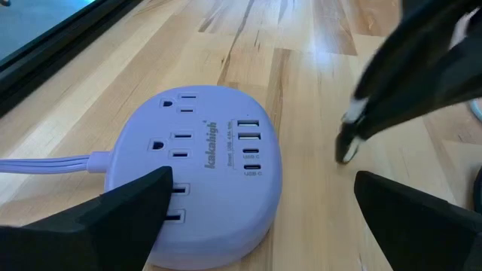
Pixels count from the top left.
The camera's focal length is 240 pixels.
What left/right and up/down correction puts the purple power hub at pixel 199,130 dead ahead of the jaws, in centimetres?
3.3 cm left and 1.4 cm up, then it's aligned.
Given the gripper's current pointing direction, how far ahead of the fingertips is the purple power hub at pixel 199,130, in centimetres?
Still 2.9 cm.
